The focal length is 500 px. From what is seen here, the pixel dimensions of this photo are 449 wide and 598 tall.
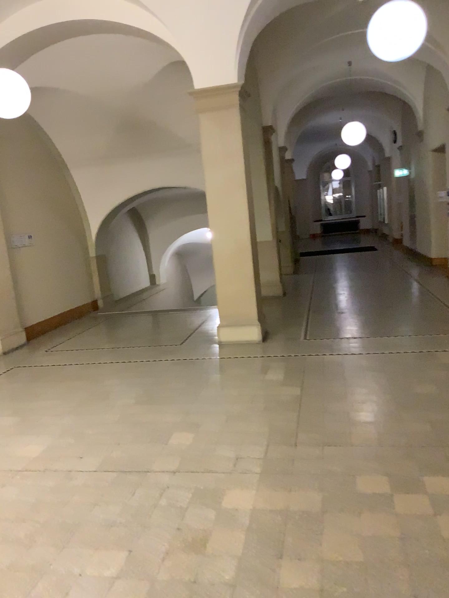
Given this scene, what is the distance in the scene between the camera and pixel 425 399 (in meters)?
4.18

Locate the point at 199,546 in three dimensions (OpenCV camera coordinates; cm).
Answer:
(-13, 134, 260)

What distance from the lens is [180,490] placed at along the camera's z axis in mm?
3139

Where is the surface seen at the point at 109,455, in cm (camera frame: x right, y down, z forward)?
(-85, 122, 370)

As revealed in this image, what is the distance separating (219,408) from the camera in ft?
14.5

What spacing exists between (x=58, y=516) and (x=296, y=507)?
143 cm

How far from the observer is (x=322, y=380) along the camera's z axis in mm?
4801

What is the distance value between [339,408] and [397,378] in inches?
34.8

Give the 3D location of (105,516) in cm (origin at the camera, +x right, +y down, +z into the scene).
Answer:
(-70, 133, 294)

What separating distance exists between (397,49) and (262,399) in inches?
131

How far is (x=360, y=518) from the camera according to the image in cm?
269

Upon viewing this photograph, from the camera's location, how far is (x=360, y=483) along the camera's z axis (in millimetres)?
3029

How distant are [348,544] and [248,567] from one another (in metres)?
0.53

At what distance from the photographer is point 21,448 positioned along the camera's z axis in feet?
13.1

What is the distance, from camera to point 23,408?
15.9 feet

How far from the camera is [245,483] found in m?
3.15
